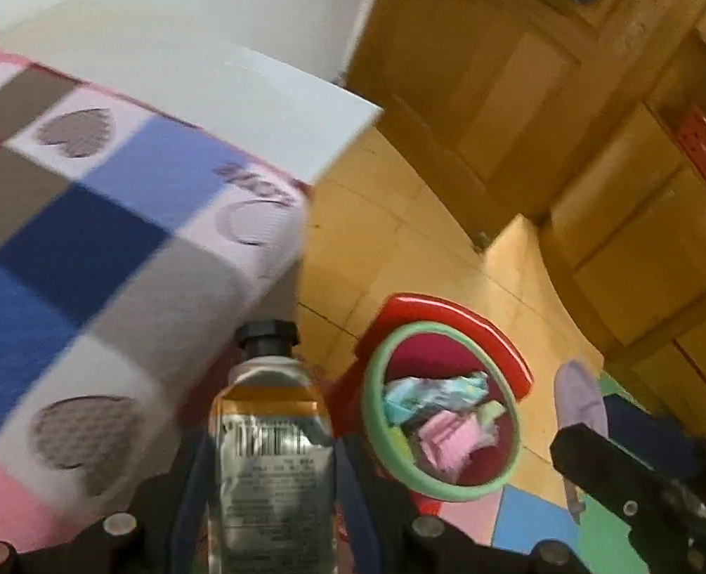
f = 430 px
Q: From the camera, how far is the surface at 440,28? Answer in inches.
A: Approximately 49.5 inches.
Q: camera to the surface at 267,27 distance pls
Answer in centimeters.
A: About 88.2 centimeters from the camera.
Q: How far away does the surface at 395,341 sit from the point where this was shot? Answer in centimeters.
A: Around 55.3 centimeters.
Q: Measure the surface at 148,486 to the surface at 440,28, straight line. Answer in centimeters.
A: 154.0 centimeters
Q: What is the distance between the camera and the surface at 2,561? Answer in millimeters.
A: About 46 millimeters.
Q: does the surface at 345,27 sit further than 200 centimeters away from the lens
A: no
